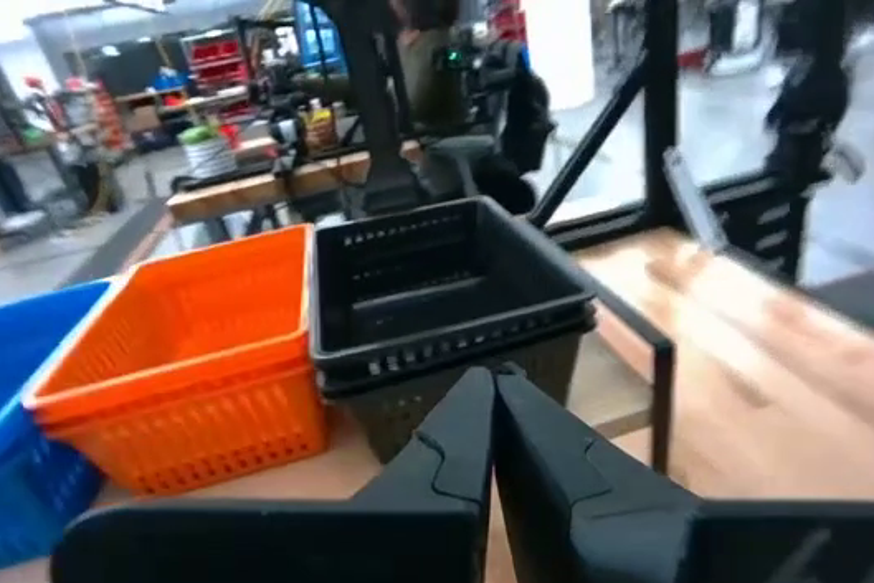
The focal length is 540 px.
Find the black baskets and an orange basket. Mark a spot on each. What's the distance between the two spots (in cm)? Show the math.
Black baskets: pixel (446, 306), depth ≈ 33.5 cm
Orange basket: pixel (190, 364), depth ≈ 20.8 cm
Gap in the image plane ≈ 10.2 cm
Depth gap = 33.5 − 20.8 = 12.7 cm
Straight-line distance = √(gap in the image plane² + depth gap²) = √(10.2² + 12.7²) = 16.3 cm
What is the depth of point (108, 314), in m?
0.280
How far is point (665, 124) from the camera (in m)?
0.702
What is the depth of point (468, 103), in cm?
176.3
